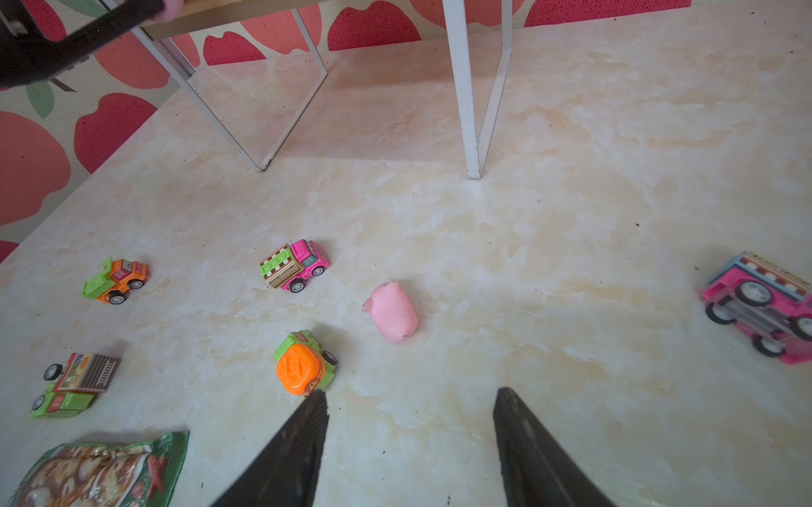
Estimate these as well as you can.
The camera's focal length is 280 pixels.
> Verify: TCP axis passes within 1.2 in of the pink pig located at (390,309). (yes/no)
No.
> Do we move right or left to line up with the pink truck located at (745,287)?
right
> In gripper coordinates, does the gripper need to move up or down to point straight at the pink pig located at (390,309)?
down
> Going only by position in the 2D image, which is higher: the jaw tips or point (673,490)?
The jaw tips.
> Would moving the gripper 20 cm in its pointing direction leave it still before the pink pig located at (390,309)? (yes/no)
No.
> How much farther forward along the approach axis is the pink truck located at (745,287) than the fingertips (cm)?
6
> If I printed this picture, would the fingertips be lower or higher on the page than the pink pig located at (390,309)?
Lower.
